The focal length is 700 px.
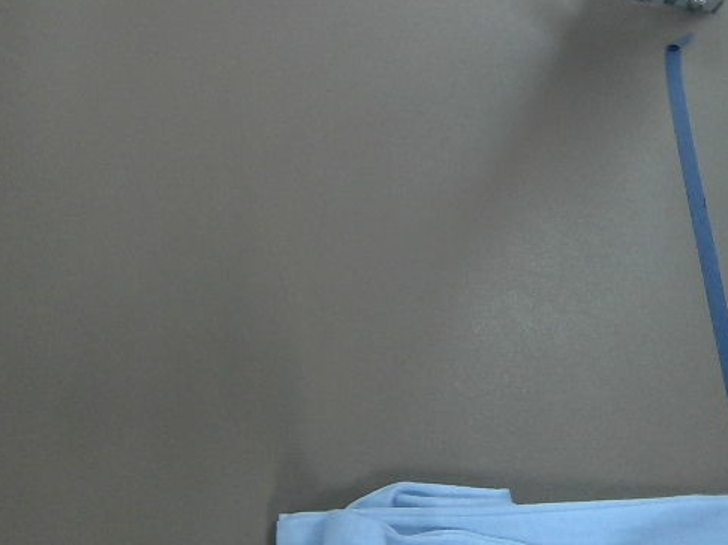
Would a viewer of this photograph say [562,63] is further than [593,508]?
Yes

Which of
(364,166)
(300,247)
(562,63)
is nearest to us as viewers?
(300,247)

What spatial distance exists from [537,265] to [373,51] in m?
0.139

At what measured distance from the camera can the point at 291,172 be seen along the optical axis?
322mm

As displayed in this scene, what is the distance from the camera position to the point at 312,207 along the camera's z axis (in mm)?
316

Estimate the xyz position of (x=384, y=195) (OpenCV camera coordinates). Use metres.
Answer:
(0.009, -0.036, 0.325)

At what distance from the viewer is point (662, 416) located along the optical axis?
0.304m

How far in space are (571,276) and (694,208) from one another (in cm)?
8.5

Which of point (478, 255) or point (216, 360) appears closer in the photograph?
point (216, 360)

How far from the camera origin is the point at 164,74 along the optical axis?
0.332 metres

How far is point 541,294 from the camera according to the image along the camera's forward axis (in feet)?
1.045

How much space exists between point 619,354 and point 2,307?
26.0cm

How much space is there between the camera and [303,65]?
34.8cm

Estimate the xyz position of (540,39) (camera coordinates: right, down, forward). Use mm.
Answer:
(98, -129, 383)

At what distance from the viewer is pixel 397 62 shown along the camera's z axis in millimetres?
359

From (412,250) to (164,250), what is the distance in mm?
108

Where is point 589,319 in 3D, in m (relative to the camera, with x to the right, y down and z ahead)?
(0.103, 0.022, 0.317)

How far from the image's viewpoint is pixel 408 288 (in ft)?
1.011

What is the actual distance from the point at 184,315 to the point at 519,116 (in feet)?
0.643

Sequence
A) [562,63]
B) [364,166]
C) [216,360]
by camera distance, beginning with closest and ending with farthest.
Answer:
[216,360], [364,166], [562,63]

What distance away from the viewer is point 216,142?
0.321 meters

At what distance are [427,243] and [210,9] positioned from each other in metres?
0.164

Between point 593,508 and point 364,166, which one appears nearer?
point 593,508
